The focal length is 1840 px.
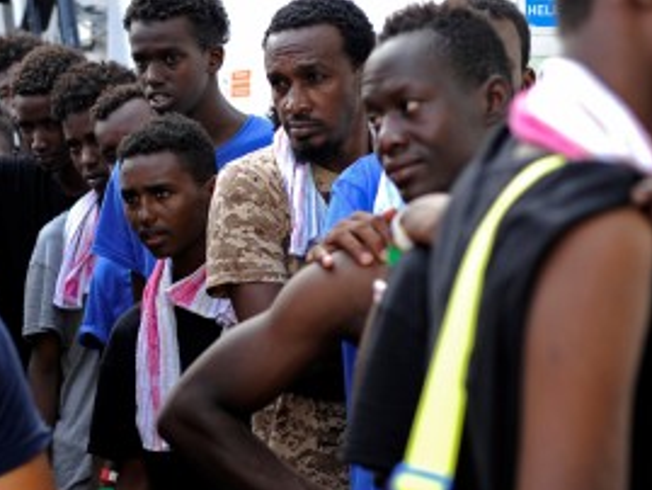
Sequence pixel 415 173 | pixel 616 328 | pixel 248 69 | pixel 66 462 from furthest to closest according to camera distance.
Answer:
pixel 248 69, pixel 66 462, pixel 415 173, pixel 616 328

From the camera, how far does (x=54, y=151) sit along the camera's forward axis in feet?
19.2

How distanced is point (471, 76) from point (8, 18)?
7695 millimetres

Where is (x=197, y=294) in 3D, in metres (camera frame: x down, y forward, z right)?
(0.12, 4.47, -0.31)

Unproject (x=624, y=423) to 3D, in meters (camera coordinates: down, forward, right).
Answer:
(0.18, 1.94, 0.31)

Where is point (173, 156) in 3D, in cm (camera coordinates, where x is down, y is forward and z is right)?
(-22, 462, -38)

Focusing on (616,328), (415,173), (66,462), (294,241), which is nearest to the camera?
(616,328)

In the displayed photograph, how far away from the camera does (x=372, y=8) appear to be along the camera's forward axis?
23.9 ft

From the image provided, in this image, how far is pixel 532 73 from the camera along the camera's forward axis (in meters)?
4.61

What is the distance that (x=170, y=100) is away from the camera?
17.3 ft

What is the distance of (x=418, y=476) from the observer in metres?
2.09

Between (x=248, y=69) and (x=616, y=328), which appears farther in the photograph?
(x=248, y=69)

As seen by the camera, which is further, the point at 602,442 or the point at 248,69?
the point at 248,69

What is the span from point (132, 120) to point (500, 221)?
3377 millimetres

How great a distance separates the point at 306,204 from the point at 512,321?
7.54 feet

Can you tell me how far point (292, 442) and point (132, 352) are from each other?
2.71 ft

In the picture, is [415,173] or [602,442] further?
[415,173]

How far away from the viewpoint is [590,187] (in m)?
1.98

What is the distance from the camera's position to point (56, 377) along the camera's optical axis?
5.50 m

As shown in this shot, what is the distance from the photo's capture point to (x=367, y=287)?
10.7ft

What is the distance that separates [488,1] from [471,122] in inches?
57.3

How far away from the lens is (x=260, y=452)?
3564mm

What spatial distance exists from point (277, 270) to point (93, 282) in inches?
46.3
